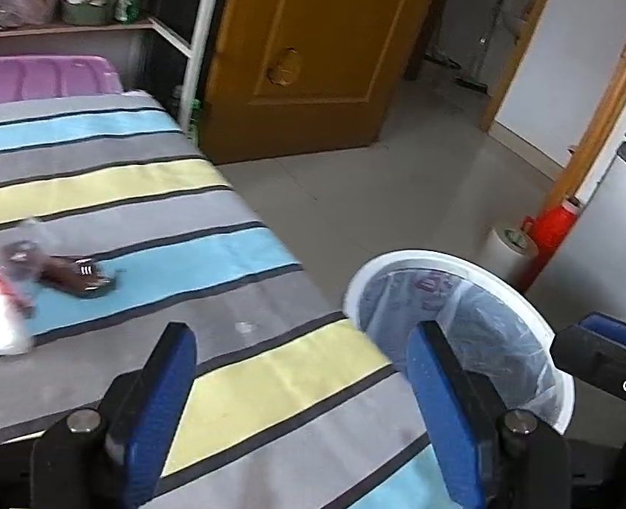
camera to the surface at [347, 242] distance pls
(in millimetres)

I'd estimate 1258 millimetres.

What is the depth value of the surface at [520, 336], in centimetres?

Around 45.5 centimetres.

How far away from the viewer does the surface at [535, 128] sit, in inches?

I'd estimate 91.0 inches.

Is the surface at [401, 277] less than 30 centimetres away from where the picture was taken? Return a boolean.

false

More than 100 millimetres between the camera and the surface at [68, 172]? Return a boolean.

true

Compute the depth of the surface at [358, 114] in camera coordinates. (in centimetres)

The depth is 160.4 centimetres.

